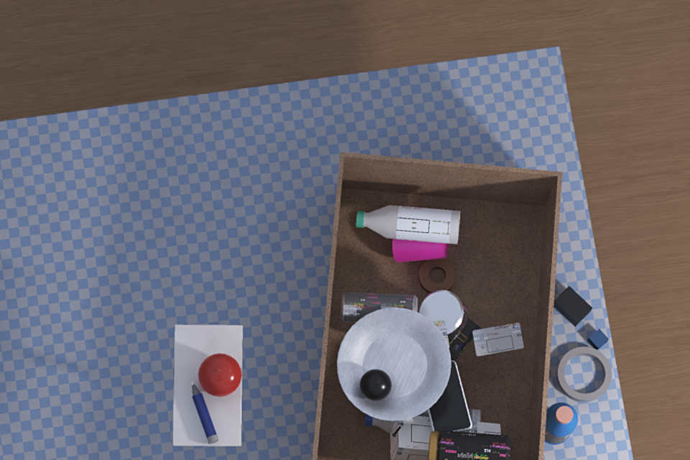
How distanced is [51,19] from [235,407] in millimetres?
1408

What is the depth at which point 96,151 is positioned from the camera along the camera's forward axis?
435.1cm

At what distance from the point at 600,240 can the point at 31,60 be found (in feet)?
4.29

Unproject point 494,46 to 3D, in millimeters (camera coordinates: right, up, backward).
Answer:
(331, 407, -5119)

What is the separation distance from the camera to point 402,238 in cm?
420.9

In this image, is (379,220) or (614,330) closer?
(379,220)

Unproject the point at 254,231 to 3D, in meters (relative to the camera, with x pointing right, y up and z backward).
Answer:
(-0.169, -0.003, -4.320)

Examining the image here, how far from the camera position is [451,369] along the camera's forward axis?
163.04 inches

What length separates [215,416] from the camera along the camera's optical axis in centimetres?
402.2

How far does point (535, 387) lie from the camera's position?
418.8 centimetres

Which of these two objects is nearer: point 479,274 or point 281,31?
point 479,274

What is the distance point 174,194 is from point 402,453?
26.56 inches

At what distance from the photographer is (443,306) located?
414.1 cm

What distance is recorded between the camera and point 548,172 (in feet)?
13.56

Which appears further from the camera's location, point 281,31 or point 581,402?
point 281,31

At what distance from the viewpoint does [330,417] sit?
423.6cm

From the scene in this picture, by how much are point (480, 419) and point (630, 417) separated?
30.49 inches

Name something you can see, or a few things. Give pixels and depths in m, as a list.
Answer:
- ball (375, 384): 4.043 m
- marker (204, 415): 4.002 m
